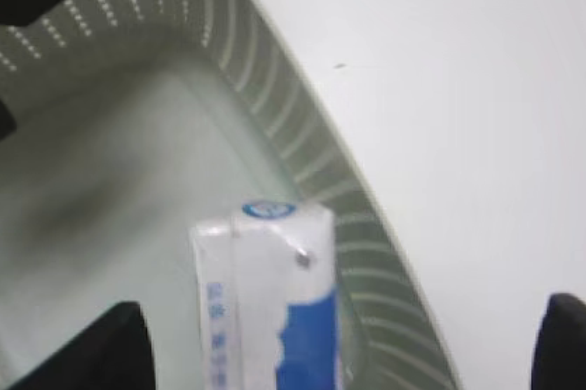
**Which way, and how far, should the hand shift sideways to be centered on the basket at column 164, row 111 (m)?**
From here, 0.078 metres to the left.

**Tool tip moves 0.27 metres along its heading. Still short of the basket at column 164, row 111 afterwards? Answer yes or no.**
No

